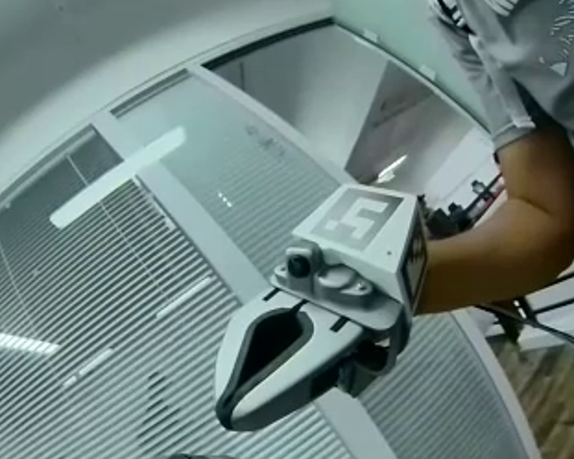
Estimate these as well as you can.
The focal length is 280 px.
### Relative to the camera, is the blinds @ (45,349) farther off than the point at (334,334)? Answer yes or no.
yes

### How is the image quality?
The image is somewhat soft, with wide-angle distortion and bright reflections on the glass.

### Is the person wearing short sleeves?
Yes, a grey short-sleeved top.

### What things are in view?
A gripper, a person's arm, glass panels, blinds and part of a wooden floor.

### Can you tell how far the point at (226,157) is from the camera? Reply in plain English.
The depth of the point at (226,157) is 107 centimeters.

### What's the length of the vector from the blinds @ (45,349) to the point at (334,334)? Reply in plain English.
The direct distance between the blinds @ (45,349) and the point at (334,334) works out to 95 centimeters.

